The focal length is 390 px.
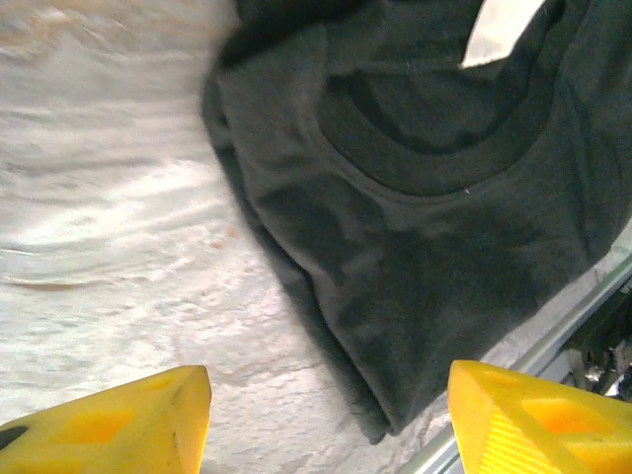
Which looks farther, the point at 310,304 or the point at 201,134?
the point at 310,304

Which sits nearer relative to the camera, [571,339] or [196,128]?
[196,128]

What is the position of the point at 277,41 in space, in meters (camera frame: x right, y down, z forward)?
(-0.013, -0.061, 0.119)

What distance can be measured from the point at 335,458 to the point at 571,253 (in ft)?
0.621

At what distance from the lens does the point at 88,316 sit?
0.136m

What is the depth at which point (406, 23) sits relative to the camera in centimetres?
15.0

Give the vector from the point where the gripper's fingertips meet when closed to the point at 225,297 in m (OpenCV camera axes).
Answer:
(-0.041, -0.010, 0.067)

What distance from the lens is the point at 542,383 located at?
2.92 inches

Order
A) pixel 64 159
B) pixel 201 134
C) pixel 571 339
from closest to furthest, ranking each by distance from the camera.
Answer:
1. pixel 64 159
2. pixel 201 134
3. pixel 571 339

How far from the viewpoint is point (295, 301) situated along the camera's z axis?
17.1 centimetres

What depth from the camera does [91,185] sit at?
13.1cm

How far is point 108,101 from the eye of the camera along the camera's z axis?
130 mm

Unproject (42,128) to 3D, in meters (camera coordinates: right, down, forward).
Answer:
(-0.089, -0.035, 0.123)

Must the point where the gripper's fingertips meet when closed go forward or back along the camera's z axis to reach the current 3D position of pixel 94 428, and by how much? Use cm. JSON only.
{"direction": "back", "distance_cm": 2.2}

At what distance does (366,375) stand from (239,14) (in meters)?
0.163

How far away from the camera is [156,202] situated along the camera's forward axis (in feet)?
0.466

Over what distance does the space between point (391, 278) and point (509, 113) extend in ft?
0.345

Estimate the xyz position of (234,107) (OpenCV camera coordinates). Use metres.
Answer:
(-0.028, -0.043, 0.126)

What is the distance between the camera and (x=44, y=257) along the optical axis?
0.417ft

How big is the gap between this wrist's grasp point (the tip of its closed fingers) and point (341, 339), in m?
0.083

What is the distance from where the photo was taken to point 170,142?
5.59 inches

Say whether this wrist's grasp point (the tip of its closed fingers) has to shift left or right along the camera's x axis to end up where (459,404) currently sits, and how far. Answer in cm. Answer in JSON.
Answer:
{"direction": "right", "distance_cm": 3.0}

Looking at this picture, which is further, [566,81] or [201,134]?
[566,81]

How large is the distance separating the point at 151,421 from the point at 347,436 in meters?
0.160

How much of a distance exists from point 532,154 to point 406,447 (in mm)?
181

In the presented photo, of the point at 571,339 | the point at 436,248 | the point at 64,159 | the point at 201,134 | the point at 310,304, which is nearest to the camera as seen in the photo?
the point at 64,159

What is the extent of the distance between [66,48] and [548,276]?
0.859ft
